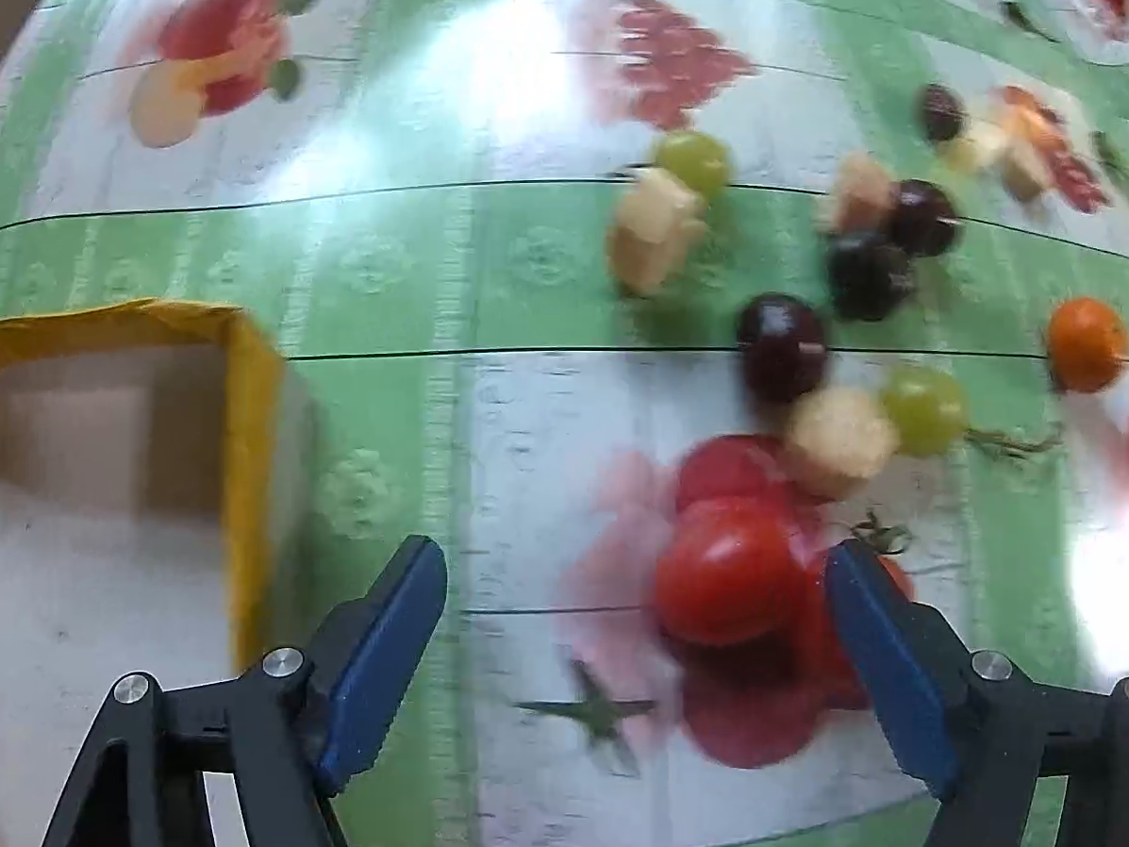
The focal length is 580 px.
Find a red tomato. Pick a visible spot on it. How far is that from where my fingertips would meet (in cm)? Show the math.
Where the fingertips would meet: at (632, 554), depth ≈ 13.1 cm
Red tomato: at (726, 585), depth ≈ 11.8 cm
Forward = object depth - fingertip depth = 11.8 - 13.1 = -1.3 cm
Right of the fingertips ≈ 2.0 cm
Down from the fingertips ≈ 0.4 cm
Total distance = √(forward² + right² + down²) = √((-1.3)² + 2.0² + 0.4²) = 2.4 cm
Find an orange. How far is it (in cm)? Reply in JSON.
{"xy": [1088, 338], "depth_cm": 15.7}
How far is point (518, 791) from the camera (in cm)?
11.7
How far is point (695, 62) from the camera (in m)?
0.201
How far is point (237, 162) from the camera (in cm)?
16.0
